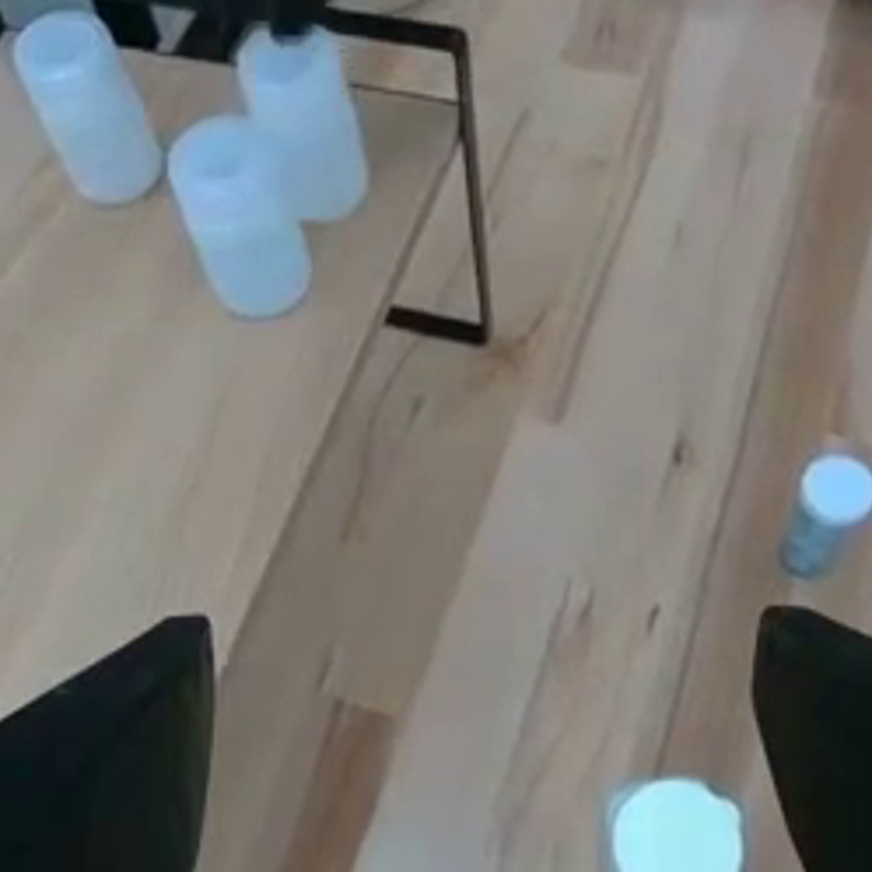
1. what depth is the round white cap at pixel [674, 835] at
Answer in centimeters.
34.7 centimeters
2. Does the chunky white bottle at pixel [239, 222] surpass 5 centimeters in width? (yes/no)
no
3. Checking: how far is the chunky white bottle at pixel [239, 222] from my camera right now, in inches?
13.4 inches
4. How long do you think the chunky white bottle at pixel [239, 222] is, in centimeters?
6.5 centimeters
